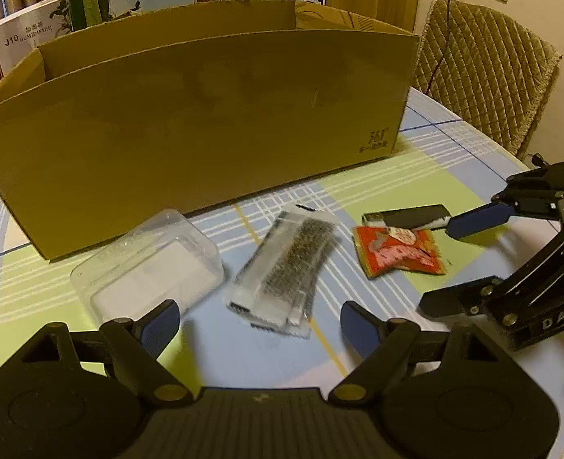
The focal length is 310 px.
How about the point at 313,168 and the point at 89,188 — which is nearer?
the point at 89,188

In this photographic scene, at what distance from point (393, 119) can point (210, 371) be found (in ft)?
0.840

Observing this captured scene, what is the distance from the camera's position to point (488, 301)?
5.06 inches

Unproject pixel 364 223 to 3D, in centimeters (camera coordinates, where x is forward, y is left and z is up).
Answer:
(22.9, -6.3, 0.4)

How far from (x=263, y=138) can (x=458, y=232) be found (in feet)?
0.564

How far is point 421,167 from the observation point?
29.6 centimetres

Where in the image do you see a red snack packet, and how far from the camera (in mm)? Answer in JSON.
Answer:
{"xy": [396, 251], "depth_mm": 195}

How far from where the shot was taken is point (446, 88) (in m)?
0.752

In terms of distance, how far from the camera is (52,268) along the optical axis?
0.185m

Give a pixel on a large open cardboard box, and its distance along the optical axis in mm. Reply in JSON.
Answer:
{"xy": [187, 121], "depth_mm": 171}

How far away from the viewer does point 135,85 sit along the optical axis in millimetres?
138

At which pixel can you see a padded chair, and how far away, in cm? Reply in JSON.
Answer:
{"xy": [482, 68], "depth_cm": 62.1}

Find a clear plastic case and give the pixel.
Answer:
[150, 265]

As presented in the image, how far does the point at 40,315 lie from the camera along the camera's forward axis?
158 millimetres

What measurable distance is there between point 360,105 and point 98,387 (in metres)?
0.247

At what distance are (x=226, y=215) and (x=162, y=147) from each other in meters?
0.078

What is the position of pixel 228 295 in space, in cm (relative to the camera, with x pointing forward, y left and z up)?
(17.1, 3.0, -3.8)

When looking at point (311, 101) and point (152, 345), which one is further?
point (311, 101)

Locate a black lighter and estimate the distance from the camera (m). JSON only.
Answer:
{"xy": [408, 216], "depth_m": 0.230}

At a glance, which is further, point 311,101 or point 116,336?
point 311,101

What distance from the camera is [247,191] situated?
0.240 metres

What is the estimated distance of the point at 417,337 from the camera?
8.8 centimetres
